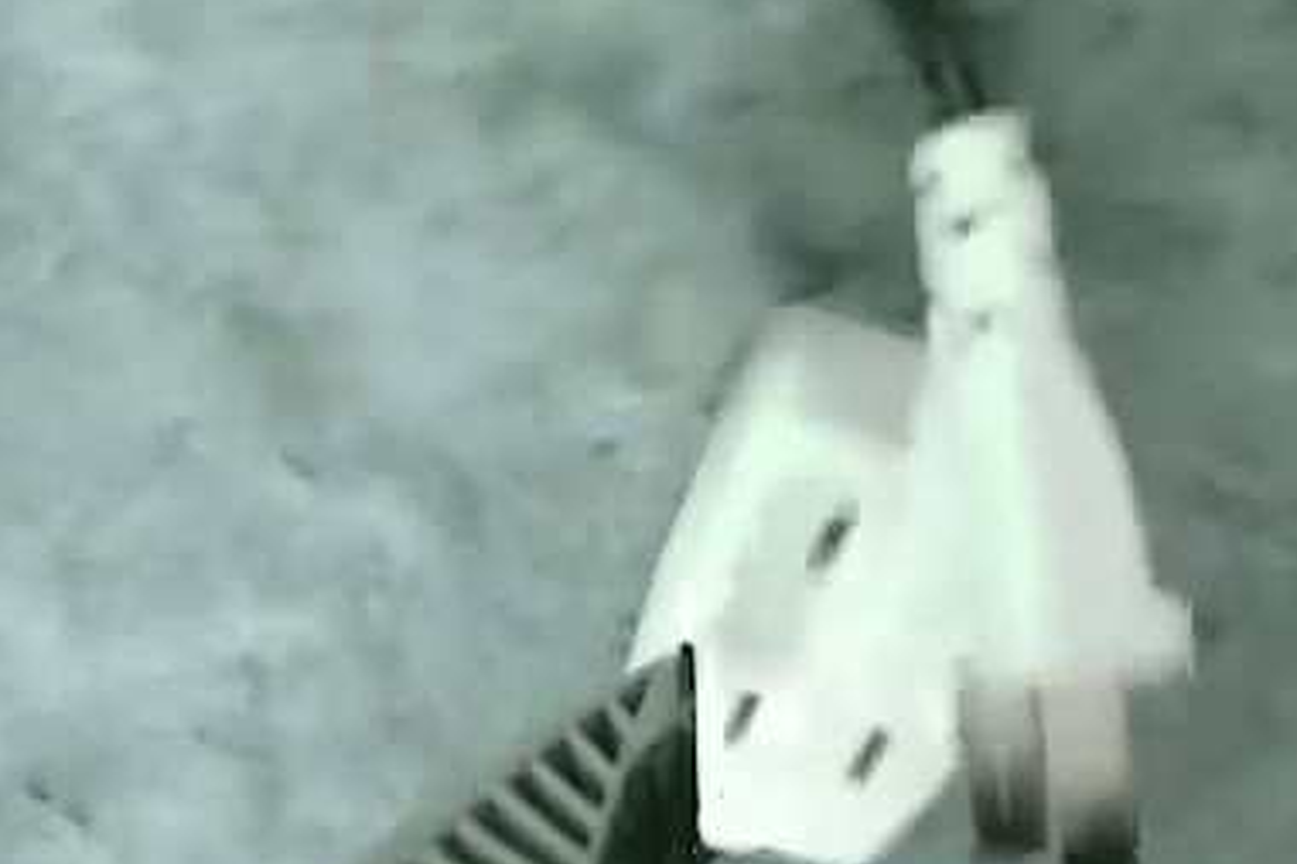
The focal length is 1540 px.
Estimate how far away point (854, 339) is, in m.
0.131
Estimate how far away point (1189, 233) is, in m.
0.126
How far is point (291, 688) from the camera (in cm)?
16.1
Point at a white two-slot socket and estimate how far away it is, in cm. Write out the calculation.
Pixel: (827, 742)
Edges: (762, 335), (810, 862)
Apparent size = sqrt((810 - 762)^2 + (862 - 335)^2) = 529 px
Real size ≈ 5.0 cm
Distance from the camera = focal length * real size / apparent size = 1540 * 5.0 / 529 = 14.6 cm
